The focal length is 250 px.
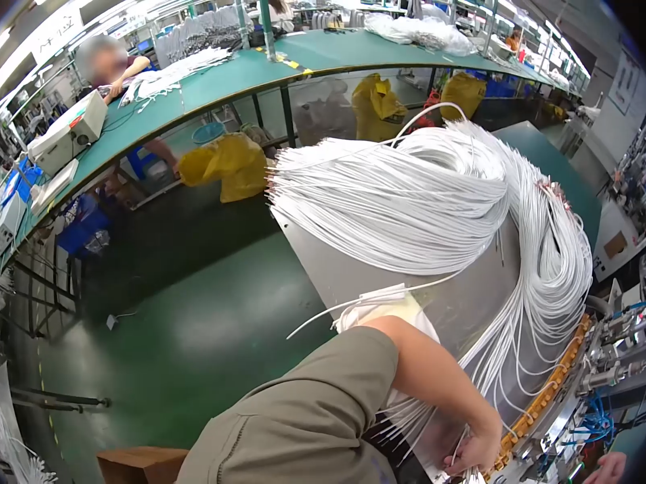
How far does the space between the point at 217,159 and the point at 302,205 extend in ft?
2.606

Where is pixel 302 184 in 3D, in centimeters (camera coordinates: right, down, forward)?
(-3.9, -11.1, 46.6)

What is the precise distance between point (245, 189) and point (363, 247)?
1.170m

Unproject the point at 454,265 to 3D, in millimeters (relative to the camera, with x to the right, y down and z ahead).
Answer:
(242, 39, 409)

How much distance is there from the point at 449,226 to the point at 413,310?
0.491 ft

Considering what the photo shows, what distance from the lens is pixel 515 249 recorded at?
0.496 m

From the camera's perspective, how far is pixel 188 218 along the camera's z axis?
1564mm

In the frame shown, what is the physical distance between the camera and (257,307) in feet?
3.707

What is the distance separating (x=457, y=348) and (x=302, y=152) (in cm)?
48.1

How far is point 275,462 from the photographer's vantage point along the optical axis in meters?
0.109

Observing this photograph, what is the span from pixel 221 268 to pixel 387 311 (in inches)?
44.38

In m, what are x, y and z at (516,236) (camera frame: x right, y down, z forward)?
(0.518, -0.023, 0.518)

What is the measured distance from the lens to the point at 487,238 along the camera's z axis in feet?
1.338

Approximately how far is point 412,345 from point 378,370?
0.071m

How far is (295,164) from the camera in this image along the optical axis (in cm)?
47.7

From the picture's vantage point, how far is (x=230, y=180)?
141.4 centimetres

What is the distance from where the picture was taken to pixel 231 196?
146.6cm

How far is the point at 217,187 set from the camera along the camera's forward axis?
155.7 cm
